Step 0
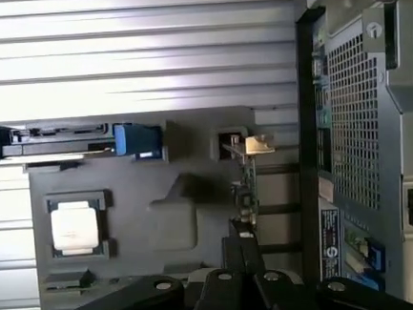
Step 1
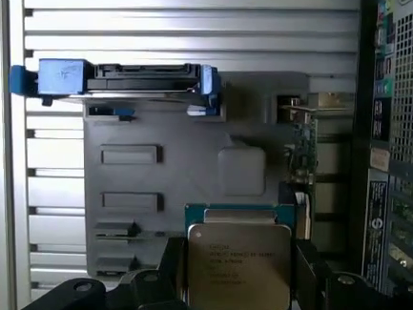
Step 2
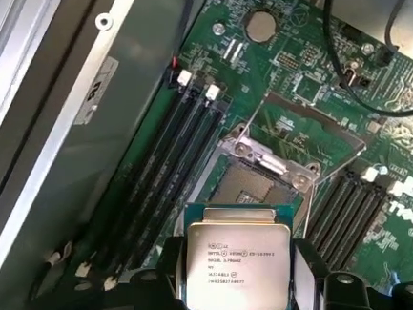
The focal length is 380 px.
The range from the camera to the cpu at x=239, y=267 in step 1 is 5 inches.
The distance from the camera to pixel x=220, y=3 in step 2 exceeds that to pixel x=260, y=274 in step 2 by 5 inches.
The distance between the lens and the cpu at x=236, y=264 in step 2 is 6 inches.
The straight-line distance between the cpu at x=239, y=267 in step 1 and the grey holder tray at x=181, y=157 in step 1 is 9 inches.
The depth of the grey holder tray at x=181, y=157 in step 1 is 14 inches.
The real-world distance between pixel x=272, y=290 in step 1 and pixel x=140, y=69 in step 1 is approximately 5 inches.
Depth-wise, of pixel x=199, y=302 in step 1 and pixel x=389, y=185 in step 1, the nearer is pixel x=199, y=302 in step 1.
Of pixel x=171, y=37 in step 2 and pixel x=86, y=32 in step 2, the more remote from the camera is pixel x=171, y=37 in step 2.
